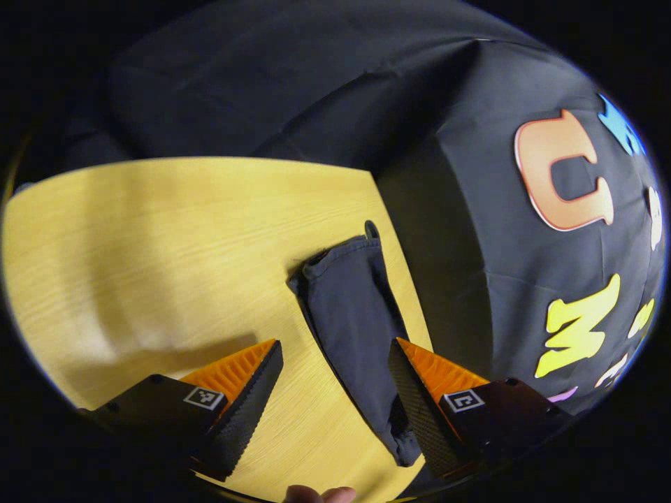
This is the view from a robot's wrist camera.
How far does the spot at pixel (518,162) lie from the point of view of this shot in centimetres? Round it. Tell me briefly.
Around 31 cm.

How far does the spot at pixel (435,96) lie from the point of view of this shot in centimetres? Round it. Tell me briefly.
Around 33 cm.

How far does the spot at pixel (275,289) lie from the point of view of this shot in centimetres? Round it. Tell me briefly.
Around 20 cm.

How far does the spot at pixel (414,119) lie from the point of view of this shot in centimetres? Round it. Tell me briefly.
Around 39 cm.

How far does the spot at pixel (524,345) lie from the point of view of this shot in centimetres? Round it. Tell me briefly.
Around 39 cm.

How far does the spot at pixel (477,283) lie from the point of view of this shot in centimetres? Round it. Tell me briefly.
Around 43 cm.

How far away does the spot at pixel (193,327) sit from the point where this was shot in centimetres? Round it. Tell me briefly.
13 cm.

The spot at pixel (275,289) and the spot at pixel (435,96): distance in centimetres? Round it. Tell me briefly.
About 52 cm apart.

